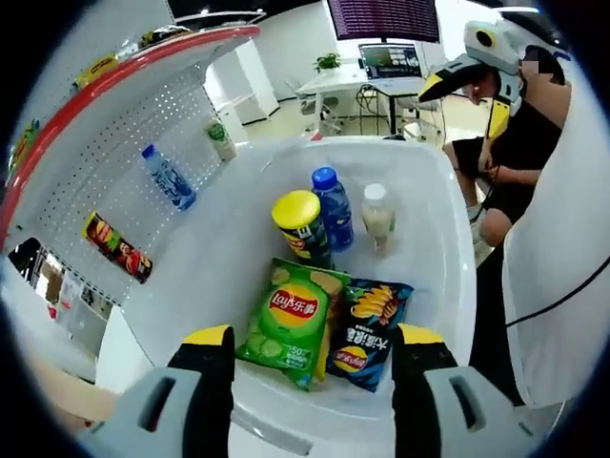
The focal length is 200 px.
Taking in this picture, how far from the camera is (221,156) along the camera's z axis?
571 millimetres

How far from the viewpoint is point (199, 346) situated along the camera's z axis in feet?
0.24

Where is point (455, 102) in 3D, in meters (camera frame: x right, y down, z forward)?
(2.772, -2.500, 2.529)

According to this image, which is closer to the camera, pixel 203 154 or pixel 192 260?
pixel 192 260

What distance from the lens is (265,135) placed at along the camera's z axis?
310.0 cm

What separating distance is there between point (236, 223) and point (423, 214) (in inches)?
12.78

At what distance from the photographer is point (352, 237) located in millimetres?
441

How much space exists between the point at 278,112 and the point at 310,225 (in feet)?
14.77

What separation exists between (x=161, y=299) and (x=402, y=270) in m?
0.51

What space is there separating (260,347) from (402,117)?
9.612 ft

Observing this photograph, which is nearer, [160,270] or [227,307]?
[227,307]

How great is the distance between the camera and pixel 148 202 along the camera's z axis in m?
0.42

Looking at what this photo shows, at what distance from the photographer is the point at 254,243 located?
0.30m

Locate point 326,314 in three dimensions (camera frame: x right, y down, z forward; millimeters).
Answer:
(20, 116, 265)

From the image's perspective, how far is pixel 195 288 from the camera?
224 mm

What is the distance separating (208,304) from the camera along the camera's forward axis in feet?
0.76

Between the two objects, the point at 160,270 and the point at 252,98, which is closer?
the point at 160,270

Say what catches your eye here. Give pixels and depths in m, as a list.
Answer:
- dark chip bag (366, 329): 0.285 m
- basket (448, 229): 0.199 m
- upright yellow-lidded can (303, 227): 0.273 m
